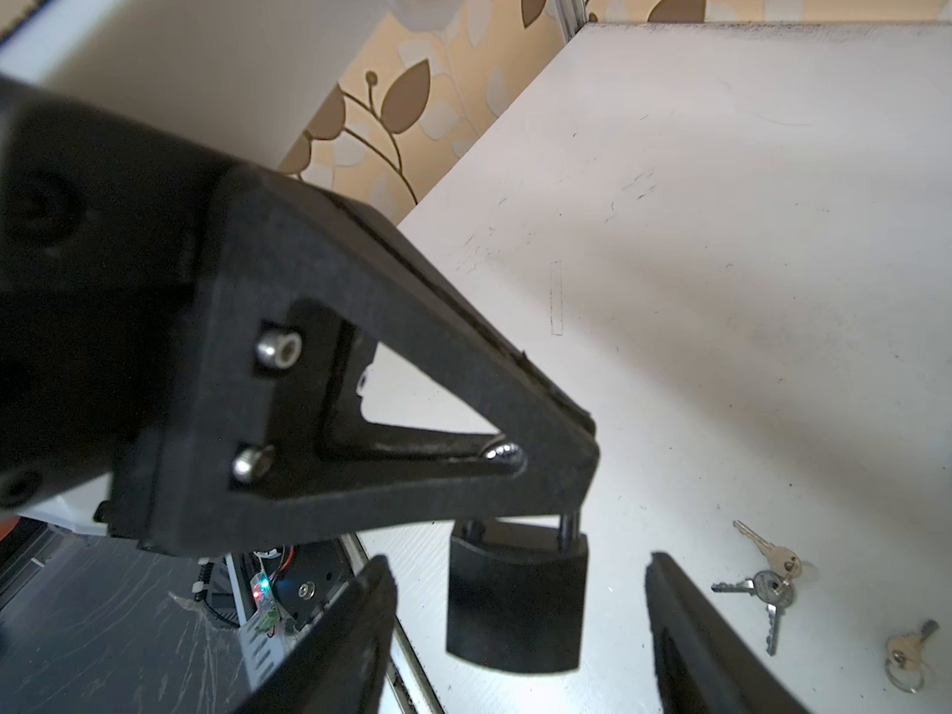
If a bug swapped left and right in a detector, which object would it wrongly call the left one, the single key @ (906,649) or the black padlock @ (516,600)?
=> the single key
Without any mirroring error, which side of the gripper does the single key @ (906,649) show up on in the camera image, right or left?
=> right
